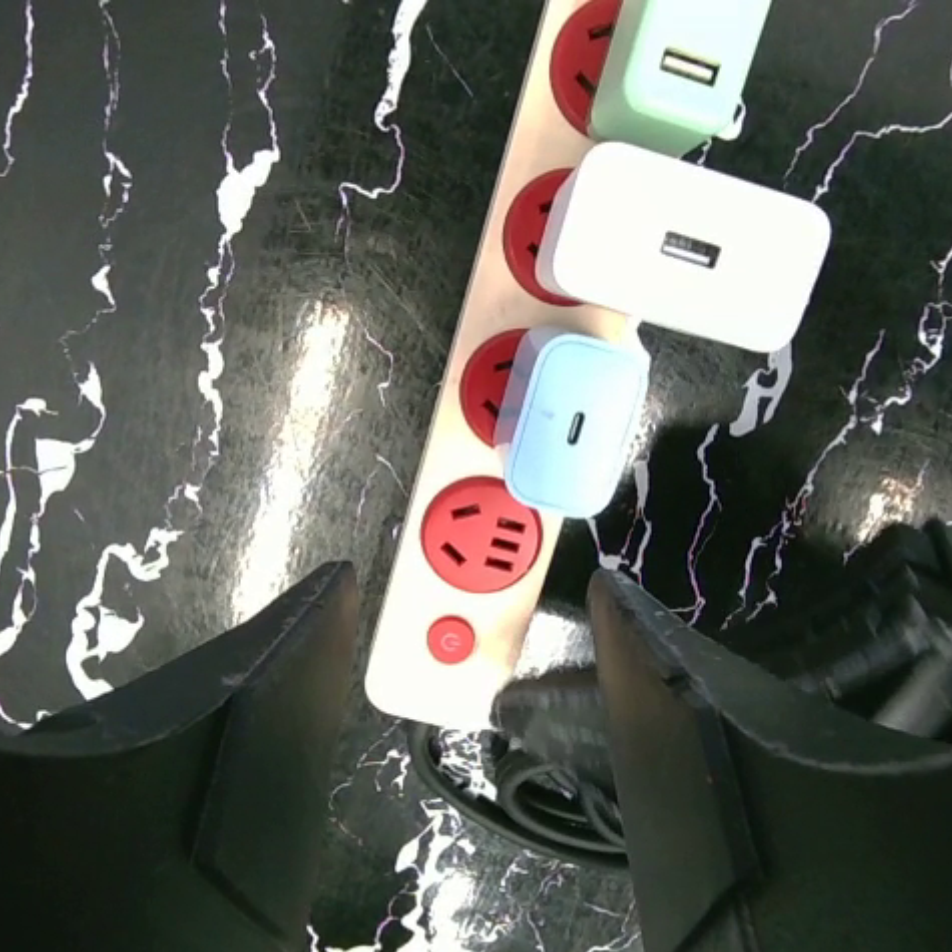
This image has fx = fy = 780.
teleop check: sideways distance from claw to the white cube adapter at 692,249?
A: right: 5 centimeters
B: left: 5 centimeters
Answer:
A: right: 5 centimeters
Left or right of the gripper: the narrow beige power strip at 435,604?
A: left
B: right
Answer:
A: left
How far away along the pointing direction is the white cube adapter at 692,249 from the gripper fingertips?
A: 2 centimeters
B: 3 centimeters
C: 6 centimeters
Answer:
C: 6 centimeters
how far is the green adapter at 692,61 away from the gripper tips
A: 8 centimeters
B: 5 centimeters
C: 12 centimeters
D: 4 centimeters
Answer:
C: 12 centimeters
Given the gripper's current pointing direction, how far ahead of the fingertips is the narrow beige power strip at 435,604?
A: 5 centimeters
B: 10 centimeters
C: 7 centimeters
Answer:
A: 5 centimeters
